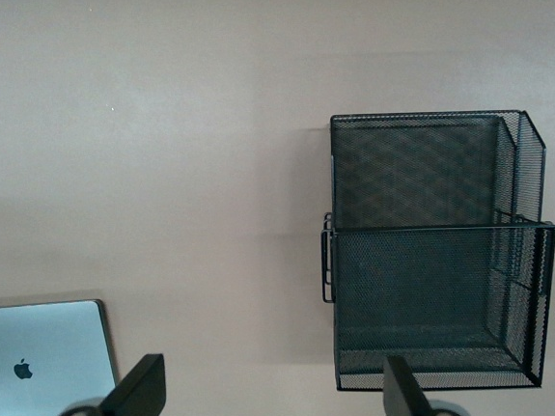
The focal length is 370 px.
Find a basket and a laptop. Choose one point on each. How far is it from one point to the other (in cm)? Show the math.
Basket: pixel (438, 246), depth ~ 56.6 cm
Laptop: pixel (52, 358), depth ~ 62.2 cm
Gap in the image plane ~ 65.5 cm
Depth gap = 62.2 - 56.6 = 5.6 cm
Distance = sqrt(gap in the image plane**2 + depth gap**2) = sqrt(65.5**2 + 5.6**2) = 65.7 cm
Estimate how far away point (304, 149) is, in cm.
55.1
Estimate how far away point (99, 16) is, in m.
0.526
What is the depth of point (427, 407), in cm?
11.5
